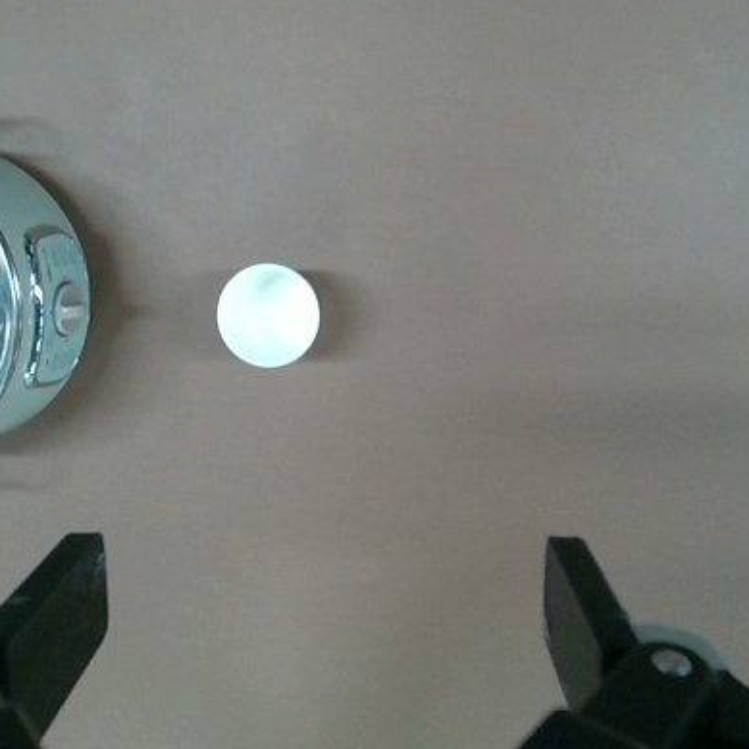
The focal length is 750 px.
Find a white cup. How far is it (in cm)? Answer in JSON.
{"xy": [270, 305], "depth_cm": 56.2}
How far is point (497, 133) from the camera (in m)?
0.621
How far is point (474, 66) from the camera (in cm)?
61.7
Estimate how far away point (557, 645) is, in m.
0.137
